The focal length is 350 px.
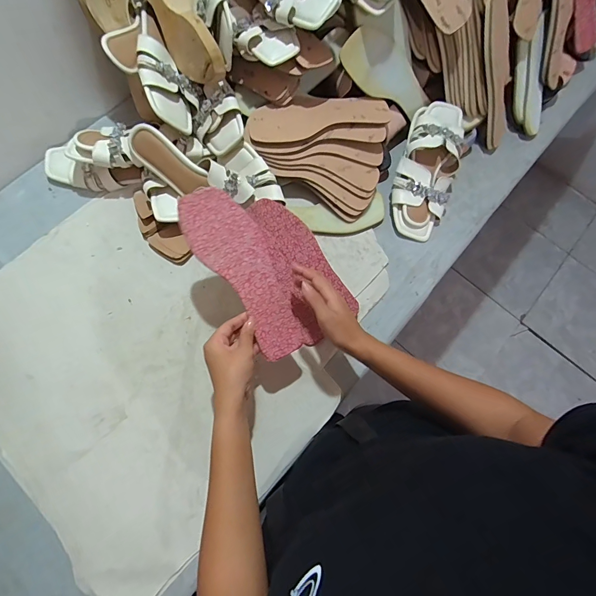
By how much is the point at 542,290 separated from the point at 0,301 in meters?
1.78

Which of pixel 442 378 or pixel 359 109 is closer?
pixel 442 378

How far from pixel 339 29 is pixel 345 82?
0.252 feet

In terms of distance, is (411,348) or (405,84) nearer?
(405,84)

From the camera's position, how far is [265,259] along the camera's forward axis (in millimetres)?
466

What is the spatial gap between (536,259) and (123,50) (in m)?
1.64

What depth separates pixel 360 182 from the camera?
0.61m

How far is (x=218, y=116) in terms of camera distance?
56.8 centimetres

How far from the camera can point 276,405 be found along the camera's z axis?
1.706ft

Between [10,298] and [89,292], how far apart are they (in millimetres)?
124

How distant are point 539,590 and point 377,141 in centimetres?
60.7

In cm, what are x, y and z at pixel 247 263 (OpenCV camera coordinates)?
(-6.7, -4.6, 46.2)

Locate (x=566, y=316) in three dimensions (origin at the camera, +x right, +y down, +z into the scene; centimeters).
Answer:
(111.2, 7.5, 144.1)

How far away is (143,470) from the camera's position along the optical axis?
48.9 centimetres

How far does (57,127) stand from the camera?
0.63 m

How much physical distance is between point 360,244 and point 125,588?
594 millimetres

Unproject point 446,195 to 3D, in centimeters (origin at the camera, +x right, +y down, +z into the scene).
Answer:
(26.3, -18.2, 61.8)

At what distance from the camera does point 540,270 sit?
1505 mm

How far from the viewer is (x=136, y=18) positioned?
0.55m

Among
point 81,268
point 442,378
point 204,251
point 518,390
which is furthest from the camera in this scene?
point 518,390

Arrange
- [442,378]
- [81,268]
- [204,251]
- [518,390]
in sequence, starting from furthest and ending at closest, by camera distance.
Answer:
[518,390]
[81,268]
[204,251]
[442,378]

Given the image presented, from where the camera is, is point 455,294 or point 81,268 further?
point 455,294

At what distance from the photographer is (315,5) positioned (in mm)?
498
